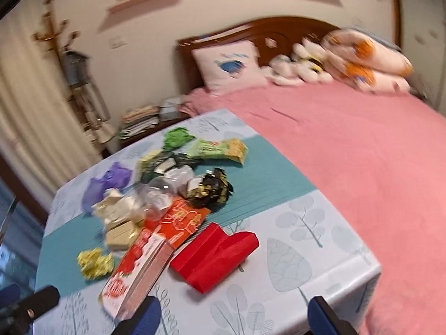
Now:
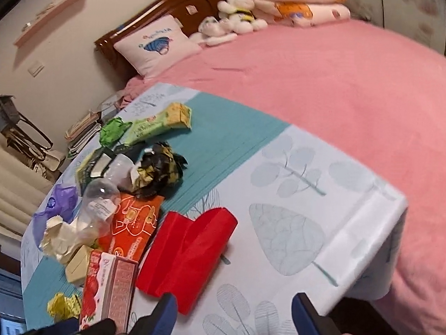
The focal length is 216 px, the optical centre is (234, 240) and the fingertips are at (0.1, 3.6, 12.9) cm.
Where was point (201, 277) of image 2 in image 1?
[224, 272]
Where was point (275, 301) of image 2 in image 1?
[265, 305]
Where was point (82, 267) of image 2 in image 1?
[125, 236]
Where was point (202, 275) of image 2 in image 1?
[223, 272]
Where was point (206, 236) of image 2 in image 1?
[238, 247]
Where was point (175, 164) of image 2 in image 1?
[226, 190]
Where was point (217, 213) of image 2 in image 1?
[248, 235]
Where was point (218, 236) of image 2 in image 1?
[244, 250]
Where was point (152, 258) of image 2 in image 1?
[189, 250]
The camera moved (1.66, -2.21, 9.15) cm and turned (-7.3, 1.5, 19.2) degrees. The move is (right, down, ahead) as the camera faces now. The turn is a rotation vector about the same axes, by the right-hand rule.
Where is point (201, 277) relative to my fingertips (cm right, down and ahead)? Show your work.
In image 1: (224, 272)
Lens distortion: small
Without the rotation = (224, 272) rotated by (7.3, -1.5, -19.2) degrees = (225, 247)
Shift in y = 247 - 277 = -30 px
Pixels from centre = 247 - 240 = 7 px
Depth = (focal length * move down - pixels from centre * move ahead) / shift = (216 * (-2.21) - 7 * 9.15) / (-30) = (-477.36 - 64.05) / (-30) = -541.41 / (-30) = 18.0 cm
Right of the camera = (x - centre x) * depth / focal length = (201 - 234) * 18.0 / 216 = -2.8 cm
Down from the camera = (y - centre y) * depth / focal length = (277 - 240) * 18.0 / 216 = 3.1 cm
Offset = (right, down, depth) - fingertips = (-2.8, 3.1, 18.0) - (0.1, 3.6, 12.9) = (-2.9, -0.5, 5.1) cm
Between the fingers? no
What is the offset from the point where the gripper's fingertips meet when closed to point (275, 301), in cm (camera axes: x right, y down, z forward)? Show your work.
In image 1: (265, 305)
Lens distortion: small
Without the rotation = (265, 305) rotated by (7.3, -1.5, -19.2) degrees = (273, 264)
Shift in y = 264 - 301 = -37 px
Pixels from centre = 264 - 240 = 24 px
Depth = (focal length * move down - pixels from centre * move ahead) / shift = (216 * (-2.21) - 24 * 9.15) / (-37) = (-477.36 - 219.6) / (-37) = -696.96 / (-37) = 18.8 cm
Right of the camera ~ 3.7 cm
Down from the camera ~ 5.5 cm
Offset = (right, down, depth) - fingertips = (3.7, 5.5, 18.8) - (0.1, 3.6, 12.9) = (3.6, 1.9, 5.9) cm
Between the fingers? no
